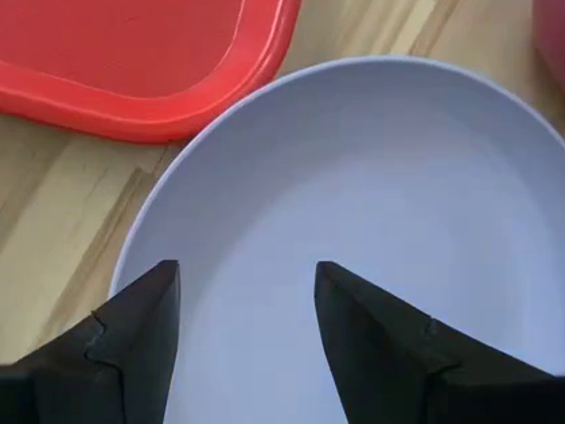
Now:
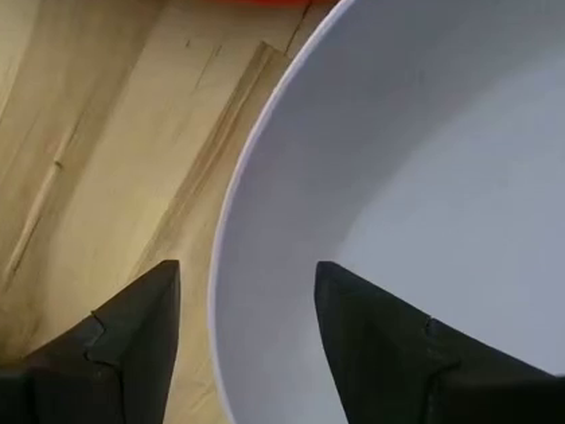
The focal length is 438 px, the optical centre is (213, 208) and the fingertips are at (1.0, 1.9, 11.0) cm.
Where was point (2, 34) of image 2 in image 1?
out of view
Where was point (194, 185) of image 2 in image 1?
[87, 267]
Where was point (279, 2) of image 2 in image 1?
[147, 144]
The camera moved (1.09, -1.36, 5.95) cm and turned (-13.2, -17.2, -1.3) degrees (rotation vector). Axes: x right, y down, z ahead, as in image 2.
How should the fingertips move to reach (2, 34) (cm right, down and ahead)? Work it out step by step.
In image 1: out of view, so can't triangulate
Estimated depth ≈ 14.7 cm
Right of the camera = (x - centre x) · depth / focal length = (2 - 213) · 14.7 / 438 = -7.1 cm
Down from the camera = (y - centre y) · depth / focal length = (34 - 208) · 14.7 / 438 = -5.8 cm
Offset = (right, down, depth) - fingertips = (-7.1, -5.8, 14.7) - (1.0, 1.9, 11.0) = (-8.1, -7.7, 3.7) cm
If I closed now, would that point be between the fingertips? no
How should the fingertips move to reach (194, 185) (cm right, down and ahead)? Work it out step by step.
In image 1: (87, 267)
Lens distortion: small
Without the rotation = (87, 267) rotated by (13.2, 17.2, 1.3) degrees = (222, 163)
Shift in x = 222 - 194 = 28 px
Pixels from centre = 222 - 213 = 9 px
Depth = (focal length · move right - pixels from centre · move ahead) / shift = (438 · 1.09 - 9 · 5.95) / 28 = (477.42 - 53.55) / 28 = 423.87 / 28 = 15.1 cm
Right of the camera = (x - centre x) · depth / focal length = (194 - 213) · 15.1 / 438 = -0.7 cm
Down from the camera = (y - centre y) · depth / focal length = (185 - 208) · 15.1 / 438 = -0.8 cm
Offset = (right, down, depth) - fingertips = (-0.7, -0.8, 15.1) - (1.0, 1.9, 11.0) = (-1.7, -2.7, 4.1) cm
If I closed now, would that point be between the fingertips? no
